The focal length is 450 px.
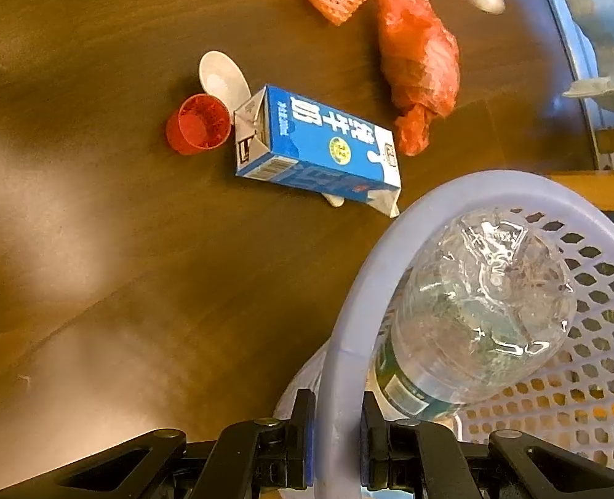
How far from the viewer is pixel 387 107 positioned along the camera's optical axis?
0.387m

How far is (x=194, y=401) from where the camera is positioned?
275 mm

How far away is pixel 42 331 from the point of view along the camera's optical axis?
0.725 feet

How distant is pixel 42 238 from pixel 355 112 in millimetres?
255

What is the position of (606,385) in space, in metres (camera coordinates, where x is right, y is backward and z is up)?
(0.171, -0.213, -0.074)

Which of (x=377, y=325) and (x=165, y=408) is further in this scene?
(x=165, y=408)

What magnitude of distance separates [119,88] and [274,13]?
13.6 cm

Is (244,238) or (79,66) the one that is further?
(244,238)

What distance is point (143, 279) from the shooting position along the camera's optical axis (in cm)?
26.0

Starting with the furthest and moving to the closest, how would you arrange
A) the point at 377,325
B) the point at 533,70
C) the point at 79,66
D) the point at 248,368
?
1. the point at 533,70
2. the point at 248,368
3. the point at 79,66
4. the point at 377,325

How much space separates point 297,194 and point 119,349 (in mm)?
161

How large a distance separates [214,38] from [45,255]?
0.178 meters

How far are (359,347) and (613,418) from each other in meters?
0.196

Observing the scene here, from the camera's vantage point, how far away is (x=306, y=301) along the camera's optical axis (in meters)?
0.331

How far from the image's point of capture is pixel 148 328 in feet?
0.851

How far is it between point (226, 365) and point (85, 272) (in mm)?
109

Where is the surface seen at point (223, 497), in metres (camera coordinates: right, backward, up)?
(-0.013, -0.062, -0.037)

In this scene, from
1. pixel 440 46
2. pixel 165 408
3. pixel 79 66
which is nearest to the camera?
pixel 79 66

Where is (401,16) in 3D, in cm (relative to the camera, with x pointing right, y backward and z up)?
(7.7, -34.8, 19.9)

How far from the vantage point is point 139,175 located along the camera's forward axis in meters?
0.259

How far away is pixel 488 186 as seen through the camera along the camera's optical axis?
6.23 inches

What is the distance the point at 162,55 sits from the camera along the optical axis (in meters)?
0.266

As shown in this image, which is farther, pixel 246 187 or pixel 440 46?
pixel 440 46
